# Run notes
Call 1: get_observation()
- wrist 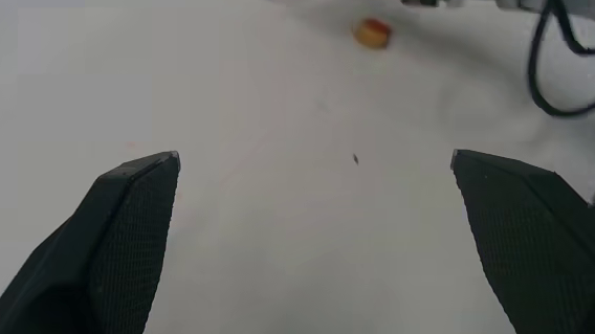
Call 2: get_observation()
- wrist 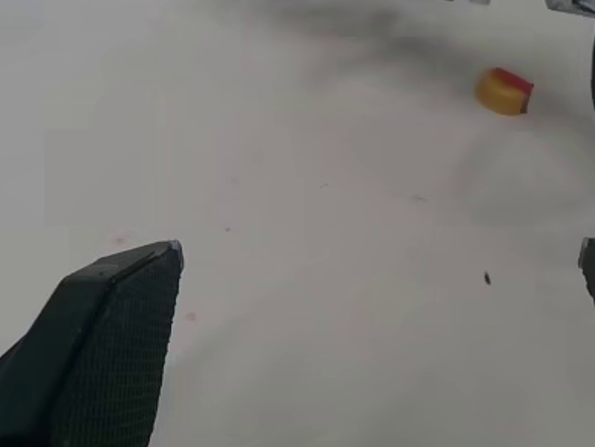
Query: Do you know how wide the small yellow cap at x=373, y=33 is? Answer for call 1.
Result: 3.0 cm
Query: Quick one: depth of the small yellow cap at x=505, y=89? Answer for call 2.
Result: 32.5 cm
